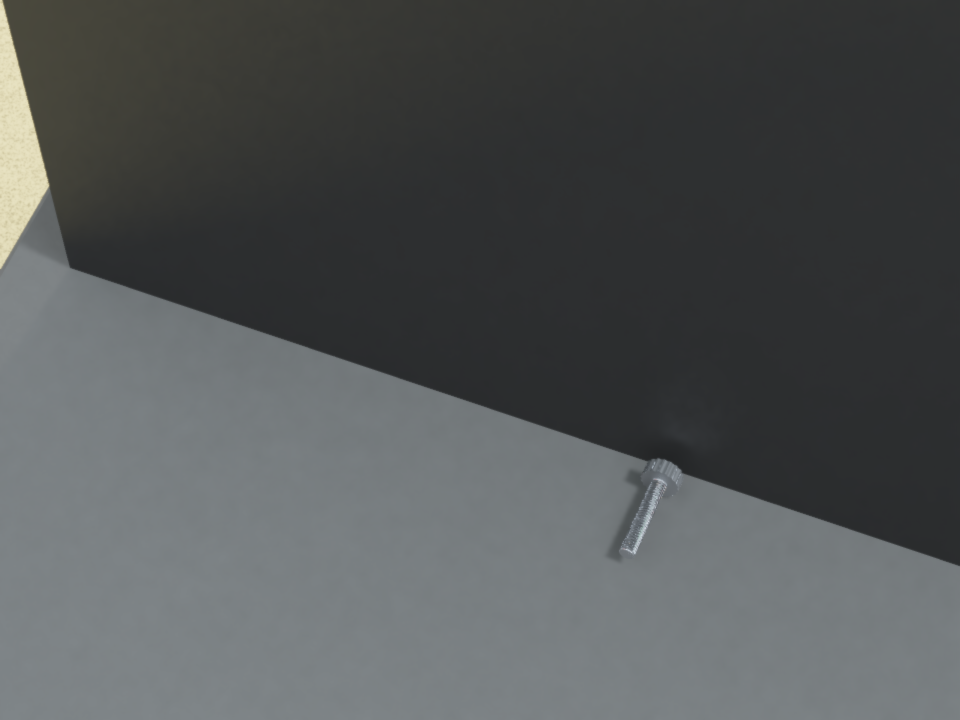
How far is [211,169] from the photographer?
309 mm

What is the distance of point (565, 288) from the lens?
0.296 metres

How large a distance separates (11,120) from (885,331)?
3.456 feet

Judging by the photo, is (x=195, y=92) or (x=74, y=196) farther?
(x=74, y=196)

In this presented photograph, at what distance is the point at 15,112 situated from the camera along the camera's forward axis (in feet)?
4.081

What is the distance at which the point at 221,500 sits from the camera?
318mm

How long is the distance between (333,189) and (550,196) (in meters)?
0.041

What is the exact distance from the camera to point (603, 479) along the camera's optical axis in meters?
0.322

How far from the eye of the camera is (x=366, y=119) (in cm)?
28.3

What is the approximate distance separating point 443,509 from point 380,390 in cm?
2.9

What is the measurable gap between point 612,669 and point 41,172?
98.2 cm

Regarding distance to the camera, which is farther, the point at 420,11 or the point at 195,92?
the point at 195,92

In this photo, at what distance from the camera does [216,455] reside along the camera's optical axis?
32.4 centimetres

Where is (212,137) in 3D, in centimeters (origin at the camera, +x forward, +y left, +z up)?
(30.2, 4.5, 3.8)

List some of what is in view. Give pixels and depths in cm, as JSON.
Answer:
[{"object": "bolt", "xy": [657, 486], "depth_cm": 31.5}]

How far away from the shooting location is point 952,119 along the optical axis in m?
0.238

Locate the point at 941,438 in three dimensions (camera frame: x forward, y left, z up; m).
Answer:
(0.288, -0.075, -0.013)

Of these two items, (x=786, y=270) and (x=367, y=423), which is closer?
(x=786, y=270)
